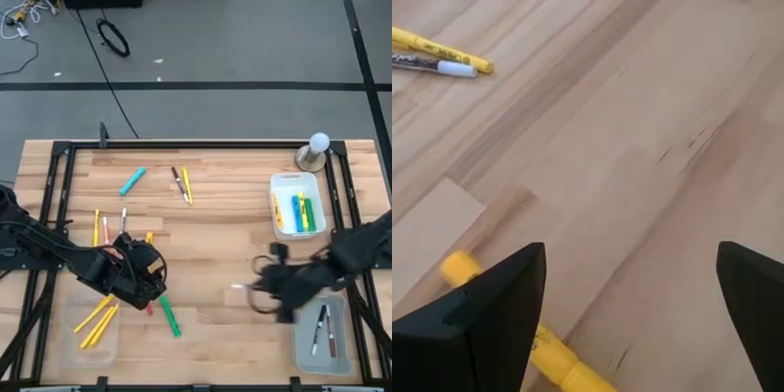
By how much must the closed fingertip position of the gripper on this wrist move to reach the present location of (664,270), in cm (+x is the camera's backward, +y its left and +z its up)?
(-9.6, -3.0, -2.4)

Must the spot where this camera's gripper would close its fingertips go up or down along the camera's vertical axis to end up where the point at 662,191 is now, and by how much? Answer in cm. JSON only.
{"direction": "up", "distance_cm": 2.3}

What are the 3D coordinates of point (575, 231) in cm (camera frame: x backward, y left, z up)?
(-22.2, 0.8, -2.2)

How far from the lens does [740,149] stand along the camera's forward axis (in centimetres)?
23.5

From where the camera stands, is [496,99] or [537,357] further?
[496,99]

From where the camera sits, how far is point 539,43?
302 millimetres

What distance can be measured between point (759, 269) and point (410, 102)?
0.950 feet

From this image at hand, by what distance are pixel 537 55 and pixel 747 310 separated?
0.267m

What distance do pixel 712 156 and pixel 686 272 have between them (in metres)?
0.083

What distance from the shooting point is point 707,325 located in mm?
189

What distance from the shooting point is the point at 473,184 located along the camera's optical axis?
0.246 metres

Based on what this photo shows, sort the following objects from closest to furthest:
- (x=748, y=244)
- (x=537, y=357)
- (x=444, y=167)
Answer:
1. (x=537, y=357)
2. (x=748, y=244)
3. (x=444, y=167)

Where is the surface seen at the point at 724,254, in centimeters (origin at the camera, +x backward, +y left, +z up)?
(-10.0, -3.9, -1.7)

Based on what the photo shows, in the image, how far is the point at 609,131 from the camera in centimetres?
25.4

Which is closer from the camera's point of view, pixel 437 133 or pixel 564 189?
pixel 564 189

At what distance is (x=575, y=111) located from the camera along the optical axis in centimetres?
26.5

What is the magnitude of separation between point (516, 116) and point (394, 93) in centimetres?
10.9

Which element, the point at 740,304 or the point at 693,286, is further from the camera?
the point at 693,286

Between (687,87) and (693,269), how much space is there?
0.456 ft

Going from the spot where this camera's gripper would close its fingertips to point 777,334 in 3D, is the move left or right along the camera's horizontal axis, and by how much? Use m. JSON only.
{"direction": "right", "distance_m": 0.027}

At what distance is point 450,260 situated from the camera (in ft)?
0.676

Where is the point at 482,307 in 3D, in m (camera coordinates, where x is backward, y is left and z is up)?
(-0.067, 0.020, -0.021)

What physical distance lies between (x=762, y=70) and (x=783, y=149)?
0.072 metres

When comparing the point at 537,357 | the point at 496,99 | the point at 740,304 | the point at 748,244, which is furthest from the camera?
the point at 496,99

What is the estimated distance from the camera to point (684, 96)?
0.260 metres

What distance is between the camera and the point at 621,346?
0.622 feet

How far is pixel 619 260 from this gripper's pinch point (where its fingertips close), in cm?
10.4
